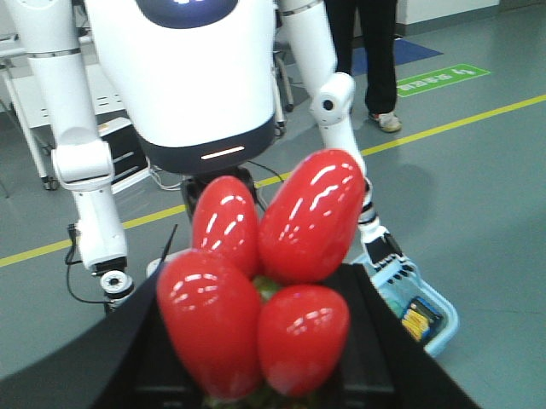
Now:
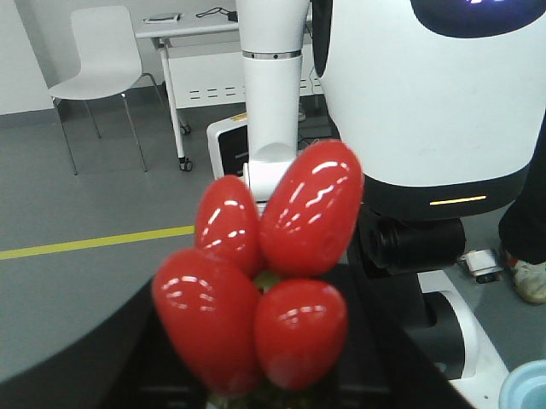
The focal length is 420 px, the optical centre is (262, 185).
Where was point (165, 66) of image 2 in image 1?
[11, 87]
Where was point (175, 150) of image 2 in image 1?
[36, 171]
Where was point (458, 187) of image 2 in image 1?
[220, 142]
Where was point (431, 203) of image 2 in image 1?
[202, 157]
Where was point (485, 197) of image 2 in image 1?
[244, 147]
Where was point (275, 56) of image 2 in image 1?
[54, 54]
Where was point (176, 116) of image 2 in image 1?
[31, 136]
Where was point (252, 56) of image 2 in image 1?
[34, 56]
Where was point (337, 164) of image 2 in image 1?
moved
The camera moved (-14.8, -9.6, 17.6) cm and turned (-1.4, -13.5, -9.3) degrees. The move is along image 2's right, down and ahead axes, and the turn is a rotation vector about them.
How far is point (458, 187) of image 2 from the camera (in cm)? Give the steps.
Same point in image 1: (220, 142)
Lens distortion: small
With the camera's turn undone = (220, 142) rotated by (1.4, 13.5, 9.3) degrees = (328, 133)
Parallax in x = 328 − 458 = -130 px
Pixels from centre = 328 − 262 = 66 px
Depth = (focal length × move right − pixels from centre × move ahead) ÷ parallax = (420 × (-14.8) − 66 × 17.6) ÷ (-130) = (-6216 − 1161.6) ÷ (-130) = -7377.6 ÷ (-130) = 56.8 cm
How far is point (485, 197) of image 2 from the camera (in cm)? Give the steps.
Same point in image 1: (244, 147)
Lens distortion: small
With the camera's turn undone = (244, 147) rotated by (1.4, 13.5, 9.3) degrees = (351, 141)
Parallax in x = 351 − 485 = -134 px
Pixels from centre = 351 − 262 = 89 px
Depth = (focal length × move right − pixels from centre × move ahead) ÷ parallax = (420 × (-14.8) − 89 × 17.6) ÷ (-134) = (-6216 − 1566.4) ÷ (-134) = -7782.4 ÷ (-134) = 58.1 cm
